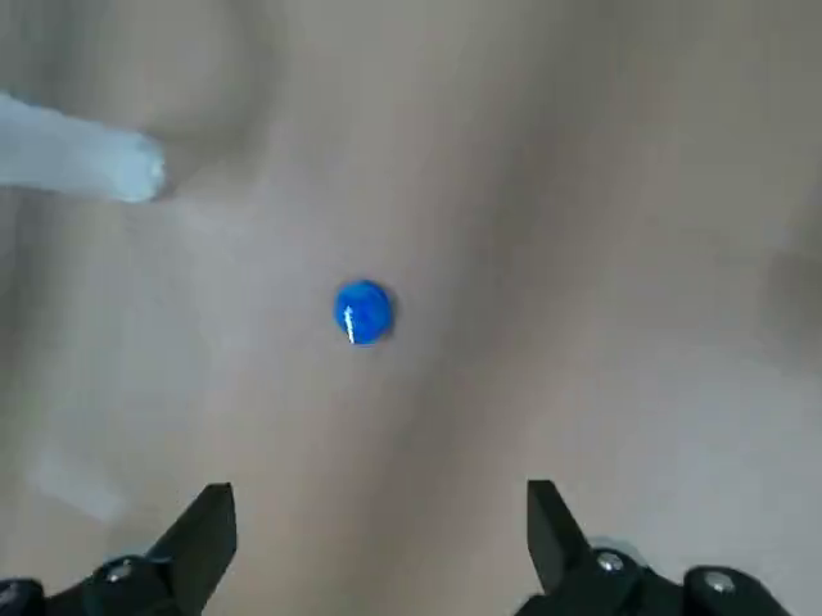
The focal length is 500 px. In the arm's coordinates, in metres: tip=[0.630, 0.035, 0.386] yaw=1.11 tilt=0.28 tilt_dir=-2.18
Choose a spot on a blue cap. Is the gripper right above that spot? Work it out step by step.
Blue cap: at (364, 311)
Where the gripper would land: (504, 337)
Gap right in the picture ≈ -0.141 m
Gap up in the picture ≈ 0.027 m
Picture right, in the arm's axes = (cos(yaw), sin(yaw)) = (cos(1.11), sin(1.11)) = (0.445, 0.896)
Picture up, in the arm's axes = (-sin(yaw), cos(yaw)) = (-0.896, 0.445)
Move = gap right * picture right + gap up * picture up = -0.141 * (0.445, 0.896) + 0.027 * (-0.896, 0.445) = (-0.087, -0.114) m
New position = tip + move = (0.630, 0.035) + (-0.087, -0.114) = (0.543, -0.079) m
Length of the move = sqrt((-0.087)^2 + (-0.114)^2) = 0.143 m
Lined up (within 0.02 m)? 0.143 >= 0.02, so no
